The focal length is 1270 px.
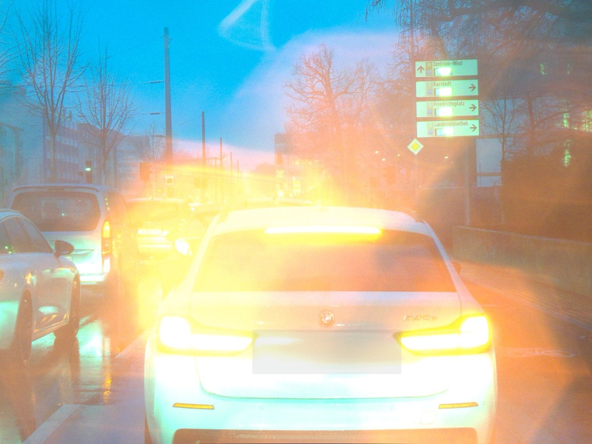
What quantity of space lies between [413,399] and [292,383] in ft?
1.86

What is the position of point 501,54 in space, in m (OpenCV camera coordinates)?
(5.77, -4.67, 35.51)

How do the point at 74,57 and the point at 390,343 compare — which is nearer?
the point at 390,343

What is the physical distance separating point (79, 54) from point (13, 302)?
2418cm

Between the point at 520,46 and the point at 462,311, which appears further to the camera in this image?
the point at 520,46

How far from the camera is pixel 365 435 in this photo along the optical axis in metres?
5.83

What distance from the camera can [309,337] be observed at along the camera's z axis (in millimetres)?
5876

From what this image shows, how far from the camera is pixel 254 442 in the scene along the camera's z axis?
5821 millimetres

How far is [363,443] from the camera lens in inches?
229

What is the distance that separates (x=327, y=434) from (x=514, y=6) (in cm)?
2436

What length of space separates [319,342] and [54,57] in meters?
29.3

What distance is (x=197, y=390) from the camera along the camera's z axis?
19.2 ft

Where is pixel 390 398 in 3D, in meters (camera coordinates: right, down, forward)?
(0.44, 0.81, 5.87)

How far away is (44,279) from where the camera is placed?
38.8ft

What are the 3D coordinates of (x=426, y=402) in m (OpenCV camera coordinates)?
(0.61, 0.83, 5.90)

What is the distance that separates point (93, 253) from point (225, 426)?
13.0 m

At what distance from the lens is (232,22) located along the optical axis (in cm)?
594

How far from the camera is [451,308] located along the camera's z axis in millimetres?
5927

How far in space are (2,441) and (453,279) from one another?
19.3 ft

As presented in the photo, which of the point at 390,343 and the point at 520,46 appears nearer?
the point at 390,343

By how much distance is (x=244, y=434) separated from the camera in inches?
229
